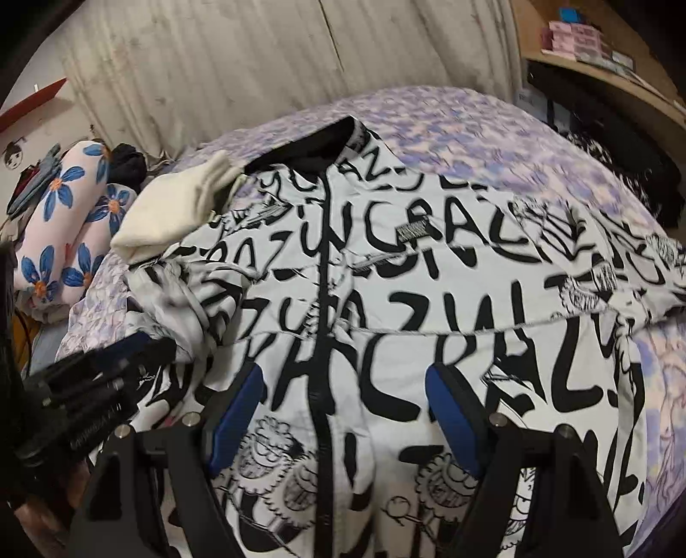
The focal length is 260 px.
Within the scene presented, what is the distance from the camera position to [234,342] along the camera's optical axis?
0.858ft

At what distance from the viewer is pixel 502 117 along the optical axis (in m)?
0.521

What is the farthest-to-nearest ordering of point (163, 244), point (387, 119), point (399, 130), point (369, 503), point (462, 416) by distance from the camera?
point (387, 119) > point (399, 130) > point (163, 244) > point (369, 503) > point (462, 416)

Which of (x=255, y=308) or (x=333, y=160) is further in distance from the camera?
(x=333, y=160)

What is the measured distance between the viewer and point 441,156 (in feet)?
1.407

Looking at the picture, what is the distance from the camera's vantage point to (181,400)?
0.728 ft

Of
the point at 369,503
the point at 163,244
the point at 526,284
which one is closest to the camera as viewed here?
the point at 369,503

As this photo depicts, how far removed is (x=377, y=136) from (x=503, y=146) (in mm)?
278

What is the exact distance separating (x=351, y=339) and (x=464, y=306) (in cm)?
11.1

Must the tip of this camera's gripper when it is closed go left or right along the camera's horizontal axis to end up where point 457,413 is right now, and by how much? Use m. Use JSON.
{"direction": "right", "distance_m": 0.039}

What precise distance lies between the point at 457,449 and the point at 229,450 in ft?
0.255

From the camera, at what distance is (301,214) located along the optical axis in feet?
1.266

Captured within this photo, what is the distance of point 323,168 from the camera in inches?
17.72

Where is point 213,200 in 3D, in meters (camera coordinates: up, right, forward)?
(0.199, -0.274, 0.480)

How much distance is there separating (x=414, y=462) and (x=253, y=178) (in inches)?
24.77

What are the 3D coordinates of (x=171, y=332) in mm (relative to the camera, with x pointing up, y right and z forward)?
(-34, -156, 199)

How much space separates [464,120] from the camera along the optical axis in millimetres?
529

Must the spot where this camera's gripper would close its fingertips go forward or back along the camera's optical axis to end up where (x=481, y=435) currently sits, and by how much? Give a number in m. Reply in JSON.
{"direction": "back", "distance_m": 0.063}

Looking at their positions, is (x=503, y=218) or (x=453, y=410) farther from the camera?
(x=503, y=218)

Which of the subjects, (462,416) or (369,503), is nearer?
(462,416)

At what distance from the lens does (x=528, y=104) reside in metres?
0.746

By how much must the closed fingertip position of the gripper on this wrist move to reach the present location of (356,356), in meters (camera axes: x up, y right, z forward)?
(-0.014, 0.009, 0.084)

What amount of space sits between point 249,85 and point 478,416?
1.484 metres

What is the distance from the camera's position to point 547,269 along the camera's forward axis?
8.31 inches

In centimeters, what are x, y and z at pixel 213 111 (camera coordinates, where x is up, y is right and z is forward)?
(97.2, -69.3, 101.6)

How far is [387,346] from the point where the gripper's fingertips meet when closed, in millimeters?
98

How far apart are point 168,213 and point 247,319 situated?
34.7 centimetres
